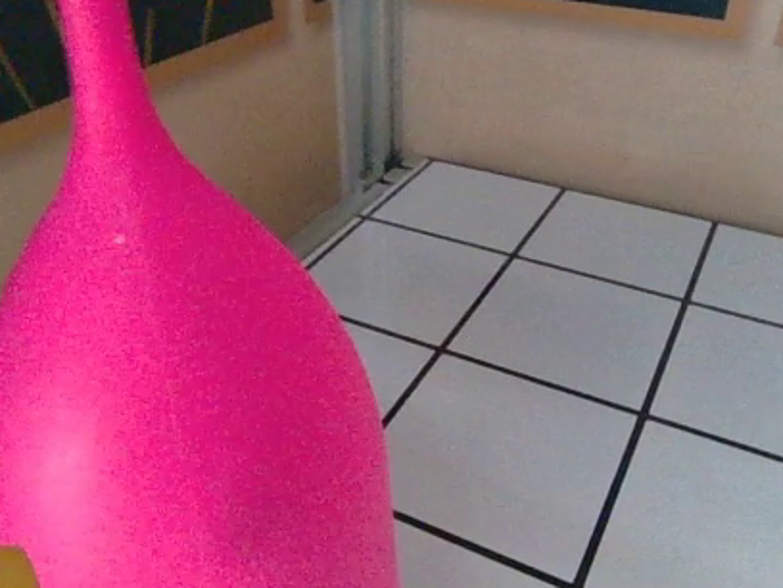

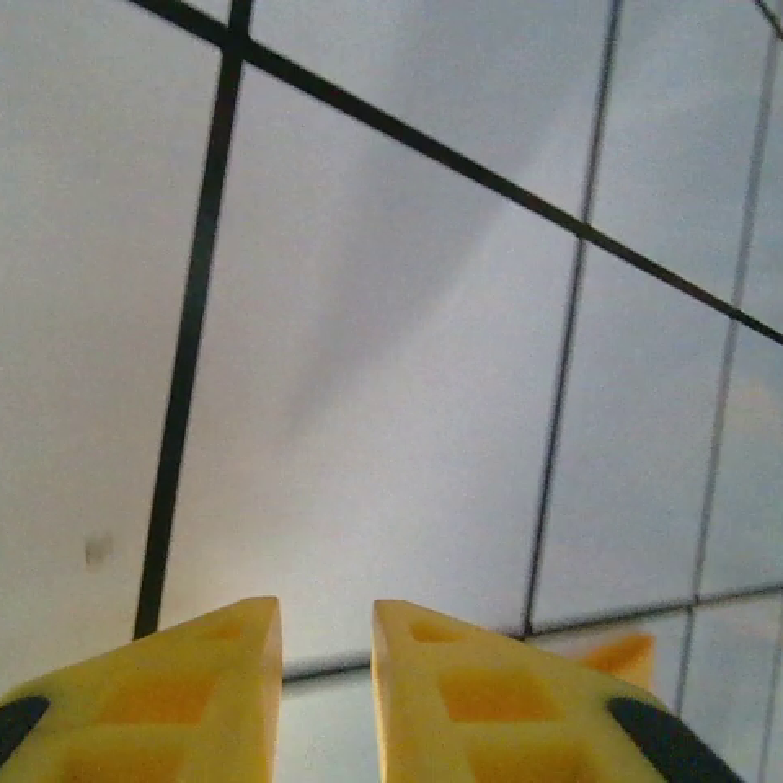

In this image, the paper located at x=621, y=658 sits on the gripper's right.
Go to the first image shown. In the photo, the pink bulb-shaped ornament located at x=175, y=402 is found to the left of the gripper.
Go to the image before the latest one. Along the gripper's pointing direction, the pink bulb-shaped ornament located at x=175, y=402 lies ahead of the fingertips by three centimetres.
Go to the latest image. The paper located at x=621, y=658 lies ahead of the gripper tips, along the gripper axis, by six centimetres.
